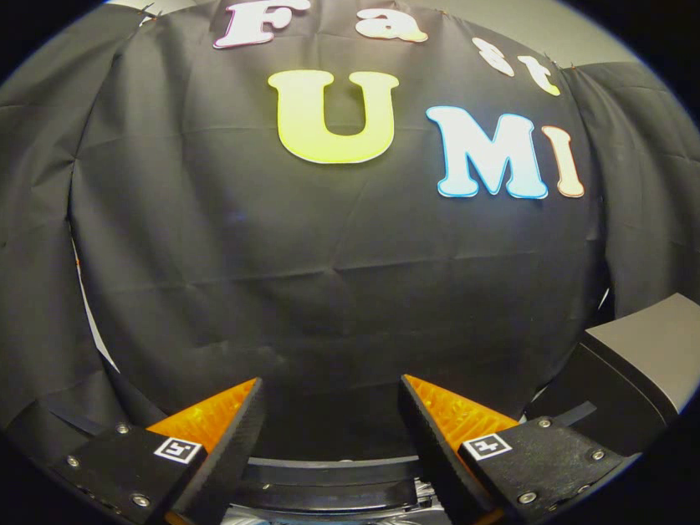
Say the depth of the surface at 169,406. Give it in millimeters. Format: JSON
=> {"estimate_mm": 484}
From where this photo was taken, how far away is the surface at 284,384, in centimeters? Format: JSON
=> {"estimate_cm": 61.3}
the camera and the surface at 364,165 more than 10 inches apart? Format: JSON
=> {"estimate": true}
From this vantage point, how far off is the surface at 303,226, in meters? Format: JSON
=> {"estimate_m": 0.585}
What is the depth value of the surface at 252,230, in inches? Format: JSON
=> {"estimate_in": 21.7}
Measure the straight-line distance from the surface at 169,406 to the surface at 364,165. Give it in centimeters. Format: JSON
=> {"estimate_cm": 83.7}
